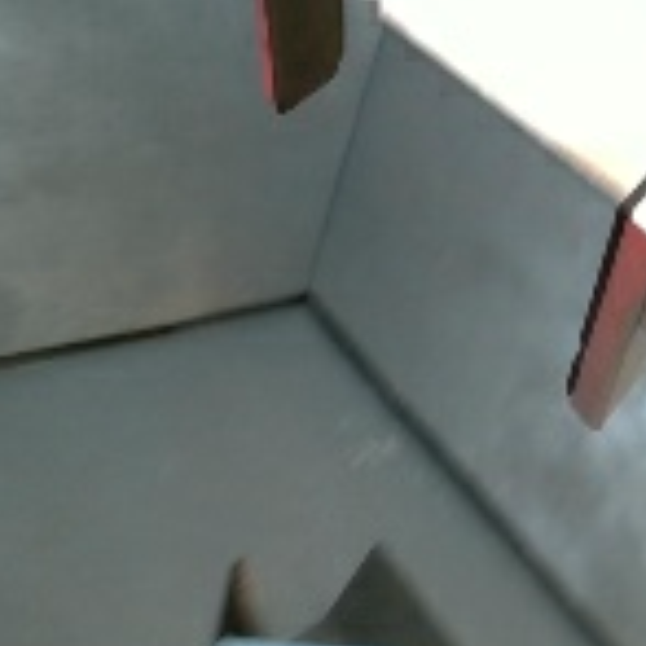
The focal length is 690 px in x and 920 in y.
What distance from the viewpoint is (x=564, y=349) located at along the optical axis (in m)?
0.48

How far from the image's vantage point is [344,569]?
396 millimetres

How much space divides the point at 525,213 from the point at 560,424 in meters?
0.14

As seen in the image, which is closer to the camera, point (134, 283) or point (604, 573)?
point (604, 573)

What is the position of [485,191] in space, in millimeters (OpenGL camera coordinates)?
(132, 80, -549)

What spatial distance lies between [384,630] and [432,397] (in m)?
0.18

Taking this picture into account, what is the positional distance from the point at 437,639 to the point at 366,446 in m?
0.16

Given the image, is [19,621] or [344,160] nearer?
[19,621]

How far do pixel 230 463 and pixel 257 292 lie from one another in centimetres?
14.0

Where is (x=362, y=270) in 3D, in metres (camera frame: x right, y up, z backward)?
(0.033, 0.032, -0.561)

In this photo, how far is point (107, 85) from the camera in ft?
1.57

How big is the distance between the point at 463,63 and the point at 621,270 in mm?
642

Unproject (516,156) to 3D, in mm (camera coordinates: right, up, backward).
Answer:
(158, 102, -551)

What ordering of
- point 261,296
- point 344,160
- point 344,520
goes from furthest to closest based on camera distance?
point 344,160 → point 261,296 → point 344,520

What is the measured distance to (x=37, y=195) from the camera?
44.3 cm

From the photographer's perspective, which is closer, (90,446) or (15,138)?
(90,446)

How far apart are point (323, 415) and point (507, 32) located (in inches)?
14.39

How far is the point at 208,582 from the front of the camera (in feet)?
1.20

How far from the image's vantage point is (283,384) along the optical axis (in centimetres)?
49.8

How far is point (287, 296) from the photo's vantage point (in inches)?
22.08

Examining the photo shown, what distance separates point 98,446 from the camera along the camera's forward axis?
0.41 m

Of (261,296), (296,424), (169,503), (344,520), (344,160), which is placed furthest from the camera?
(344,160)

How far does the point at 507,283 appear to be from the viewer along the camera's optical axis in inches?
20.16
